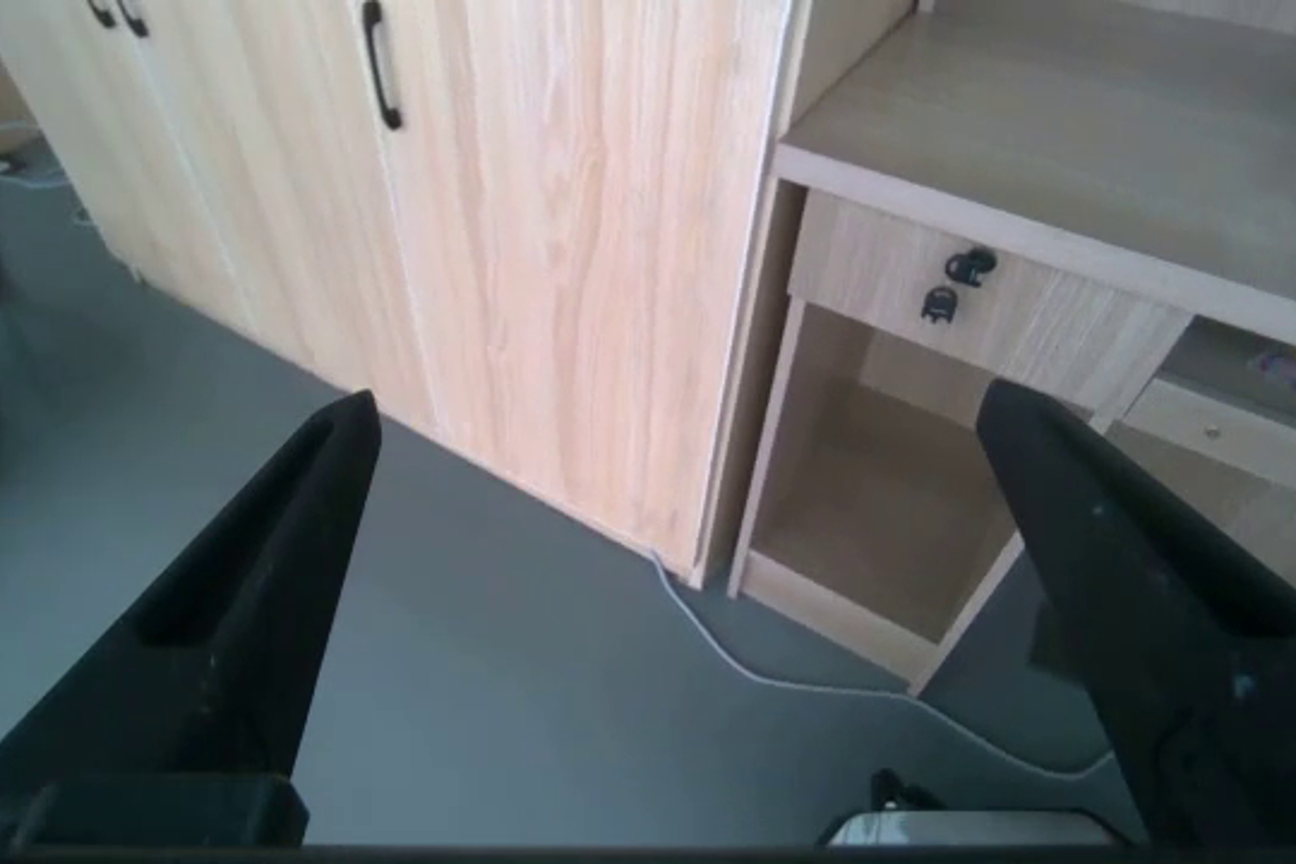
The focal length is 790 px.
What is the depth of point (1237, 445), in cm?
57.5
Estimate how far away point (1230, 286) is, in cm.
49.8
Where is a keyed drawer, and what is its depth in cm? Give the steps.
Location: (1047, 327)
Endpoints: (800, 242), (1151, 366)
Size in pixels = √((1151 − 800)² + (366 − 242)²) = 372 px
Real size ≈ 27.5 cm
Distance = focal length × real size / size in pixels = 790 × 27.5 / 372 = 58.4 cm
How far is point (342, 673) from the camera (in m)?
1.031
